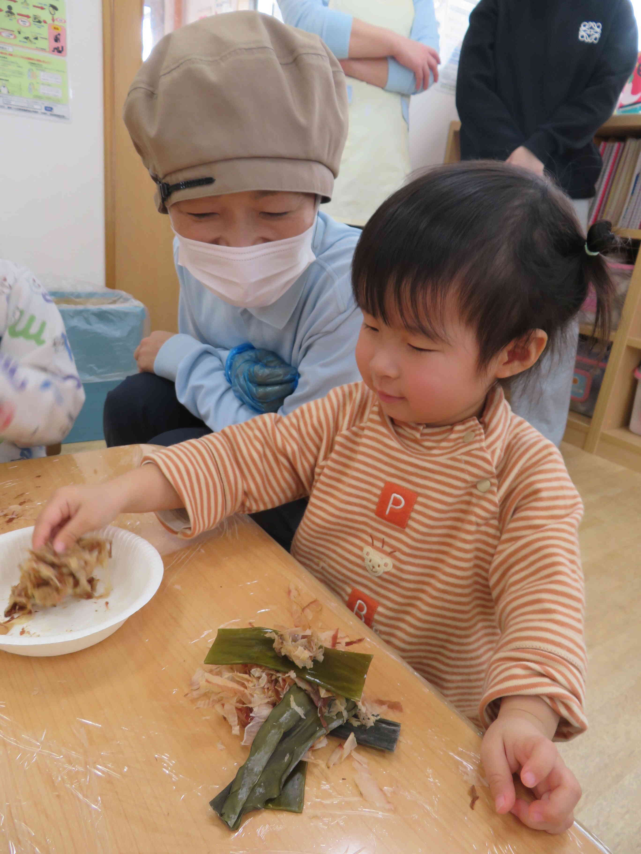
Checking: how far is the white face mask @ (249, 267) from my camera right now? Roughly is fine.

Close to 91 centimeters.

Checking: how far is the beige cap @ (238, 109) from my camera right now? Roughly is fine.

Close to 80 centimeters.

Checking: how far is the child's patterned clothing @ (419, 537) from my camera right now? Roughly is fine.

Close to 72 centimeters.

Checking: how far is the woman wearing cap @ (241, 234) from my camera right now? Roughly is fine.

Close to 90 centimeters.

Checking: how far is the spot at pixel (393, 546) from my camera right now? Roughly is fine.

Close to 73 centimeters.

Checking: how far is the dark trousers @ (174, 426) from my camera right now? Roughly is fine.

Close to 119 centimeters.

